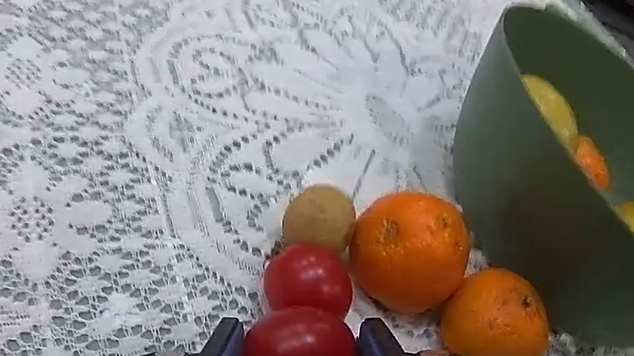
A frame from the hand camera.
> If I poke the left side of the red tomato near (299, 354), as seen in the image, does it move closer to the smaller orange near (496, 318)?
Yes.
> Which way does the red tomato near (299, 354) slide in the picture if it's pulled toward the larger orange near (410, 250), right or left?
Right.
> If this photo were cropped to just its left half, would most of the smaller orange near (496, 318) survive the crop?
No.
> If you pan a magnifier downward starting at the photo's top edge, which of the larger orange near (410, 250) or the red tomato near (299, 354) does it pass over first?
The larger orange.
